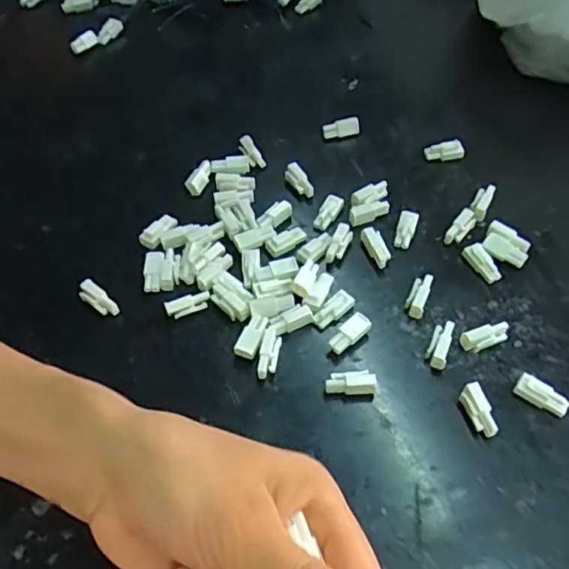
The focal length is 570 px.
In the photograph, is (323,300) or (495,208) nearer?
(323,300)

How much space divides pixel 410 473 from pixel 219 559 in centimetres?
11.5

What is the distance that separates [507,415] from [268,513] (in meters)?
0.150

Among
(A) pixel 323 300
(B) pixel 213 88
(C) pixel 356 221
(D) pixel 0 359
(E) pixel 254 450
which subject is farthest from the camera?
(B) pixel 213 88

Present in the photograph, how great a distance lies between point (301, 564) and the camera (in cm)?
18.2

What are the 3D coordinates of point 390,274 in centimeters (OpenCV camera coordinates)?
(6.3, -0.6, 33.8)

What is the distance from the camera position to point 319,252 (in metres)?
0.339

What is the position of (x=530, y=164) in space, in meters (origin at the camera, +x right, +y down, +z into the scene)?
(0.171, -0.083, 0.400)

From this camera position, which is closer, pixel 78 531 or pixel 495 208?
pixel 78 531

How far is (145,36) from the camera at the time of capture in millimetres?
514

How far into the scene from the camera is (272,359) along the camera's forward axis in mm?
296

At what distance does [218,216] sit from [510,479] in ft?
0.710

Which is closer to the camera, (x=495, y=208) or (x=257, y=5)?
(x=495, y=208)

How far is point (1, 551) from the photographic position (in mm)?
251

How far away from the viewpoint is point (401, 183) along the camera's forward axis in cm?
38.4

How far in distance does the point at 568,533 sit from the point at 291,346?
0.154 meters

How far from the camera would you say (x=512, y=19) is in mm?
419

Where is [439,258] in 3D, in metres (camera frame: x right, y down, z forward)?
(0.093, -0.016, 0.345)

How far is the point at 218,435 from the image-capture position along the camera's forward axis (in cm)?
21.1

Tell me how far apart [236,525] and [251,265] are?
0.173 m

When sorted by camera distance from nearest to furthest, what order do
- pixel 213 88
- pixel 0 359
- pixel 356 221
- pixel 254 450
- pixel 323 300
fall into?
pixel 254 450 < pixel 0 359 < pixel 323 300 < pixel 356 221 < pixel 213 88

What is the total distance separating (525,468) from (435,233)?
0.491ft

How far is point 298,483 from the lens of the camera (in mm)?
205
